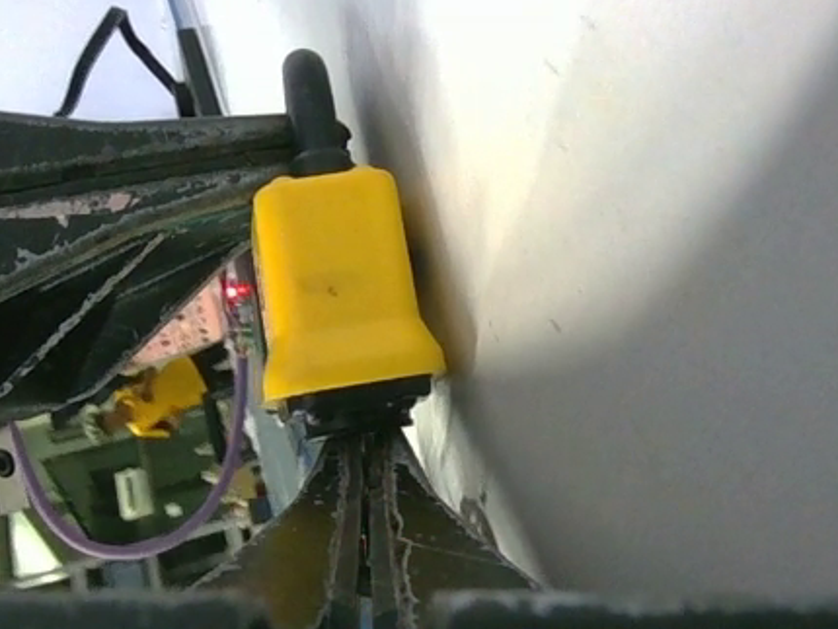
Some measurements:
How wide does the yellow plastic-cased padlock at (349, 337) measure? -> 2.4cm wide.
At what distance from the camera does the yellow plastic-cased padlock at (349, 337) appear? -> 13.0cm or so.
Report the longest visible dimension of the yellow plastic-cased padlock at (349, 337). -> Roughly 3.5cm.
